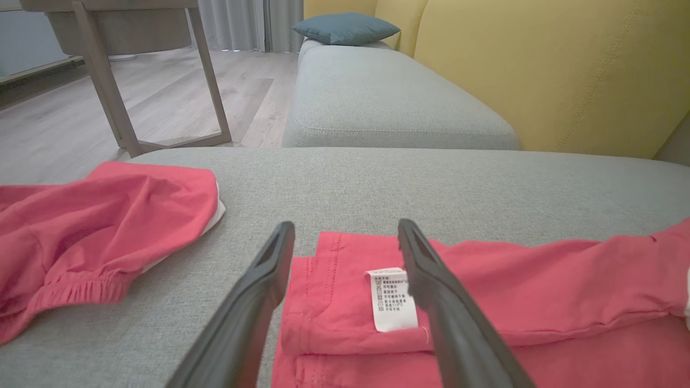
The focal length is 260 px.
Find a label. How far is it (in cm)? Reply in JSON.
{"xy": [393, 298], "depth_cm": 16.1}
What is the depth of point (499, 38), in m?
0.746
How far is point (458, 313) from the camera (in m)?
0.067
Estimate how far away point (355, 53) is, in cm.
120.6
